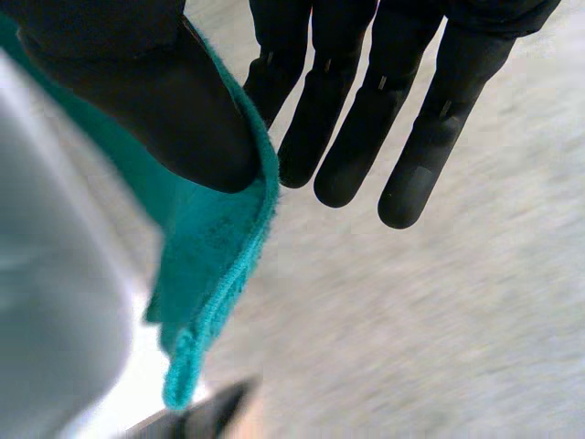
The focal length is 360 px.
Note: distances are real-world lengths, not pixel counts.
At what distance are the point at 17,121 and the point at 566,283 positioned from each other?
2.614ft

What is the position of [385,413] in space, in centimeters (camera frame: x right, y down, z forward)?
(14.1, 29.1, 52.6)

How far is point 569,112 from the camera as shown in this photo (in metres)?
0.52

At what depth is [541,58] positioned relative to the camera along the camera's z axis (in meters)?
0.52

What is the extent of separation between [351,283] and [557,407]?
353mm

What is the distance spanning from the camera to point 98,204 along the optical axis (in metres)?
0.53

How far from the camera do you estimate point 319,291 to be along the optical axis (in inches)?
20.70

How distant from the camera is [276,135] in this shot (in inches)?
20.63

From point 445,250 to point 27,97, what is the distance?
2.137 feet

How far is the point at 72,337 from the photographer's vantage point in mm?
349

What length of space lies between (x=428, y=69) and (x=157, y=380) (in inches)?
21.64

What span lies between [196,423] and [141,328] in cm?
27.1

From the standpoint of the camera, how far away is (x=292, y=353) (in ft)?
1.73

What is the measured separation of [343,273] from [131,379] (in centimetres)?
30.0

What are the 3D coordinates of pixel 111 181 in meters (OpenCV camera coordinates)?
(-0.261, -0.051, 0.527)

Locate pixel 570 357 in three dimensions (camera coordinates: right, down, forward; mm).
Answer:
(412, 206, 522)

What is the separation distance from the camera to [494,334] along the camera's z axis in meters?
0.52

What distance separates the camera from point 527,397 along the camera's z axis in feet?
1.72
